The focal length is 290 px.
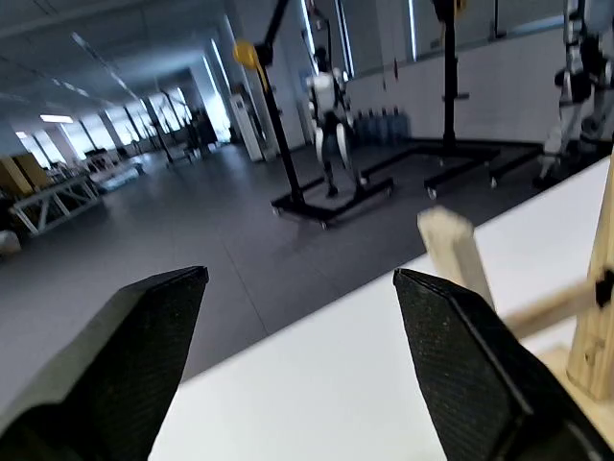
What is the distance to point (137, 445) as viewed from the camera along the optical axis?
2.50 inches

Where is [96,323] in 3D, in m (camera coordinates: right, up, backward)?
(-0.043, -0.015, -0.060)

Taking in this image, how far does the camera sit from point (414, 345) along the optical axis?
87 millimetres

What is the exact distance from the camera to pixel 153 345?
6.8 cm

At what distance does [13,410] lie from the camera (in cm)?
4.6

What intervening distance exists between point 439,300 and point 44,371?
83 mm

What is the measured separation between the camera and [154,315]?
6.9 cm

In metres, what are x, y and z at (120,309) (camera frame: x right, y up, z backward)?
(-0.040, -0.013, -0.063)

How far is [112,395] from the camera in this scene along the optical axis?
0.190 feet

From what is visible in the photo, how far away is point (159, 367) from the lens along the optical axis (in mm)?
70

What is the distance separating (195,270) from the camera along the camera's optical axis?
9.5cm

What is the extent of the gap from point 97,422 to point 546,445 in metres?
0.080

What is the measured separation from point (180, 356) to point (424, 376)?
2.66 inches

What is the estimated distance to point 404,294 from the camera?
0.093m

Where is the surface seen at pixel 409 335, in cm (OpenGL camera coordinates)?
(3.2, -2.7, -9.2)
